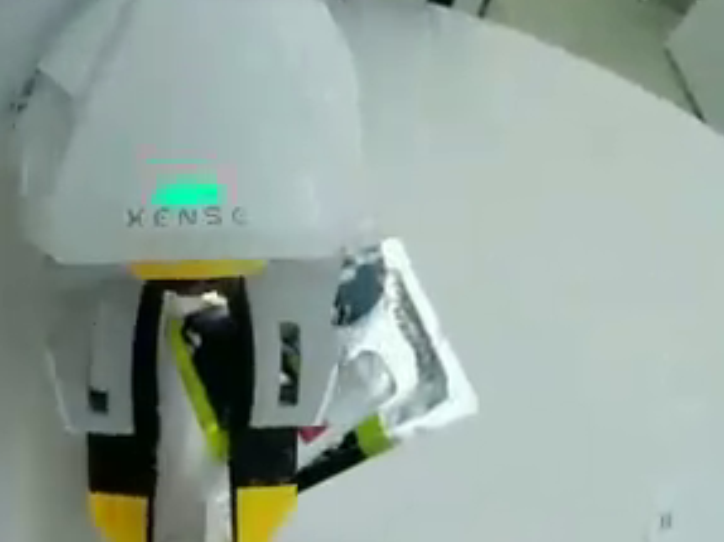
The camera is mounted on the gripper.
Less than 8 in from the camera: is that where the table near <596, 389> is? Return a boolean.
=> False
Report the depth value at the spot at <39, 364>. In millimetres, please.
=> Approximately 254 mm
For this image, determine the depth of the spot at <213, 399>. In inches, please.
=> Approximately 10.9 in
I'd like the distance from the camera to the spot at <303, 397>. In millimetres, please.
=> Approximately 165 mm
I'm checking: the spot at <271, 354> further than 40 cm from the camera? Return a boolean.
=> False
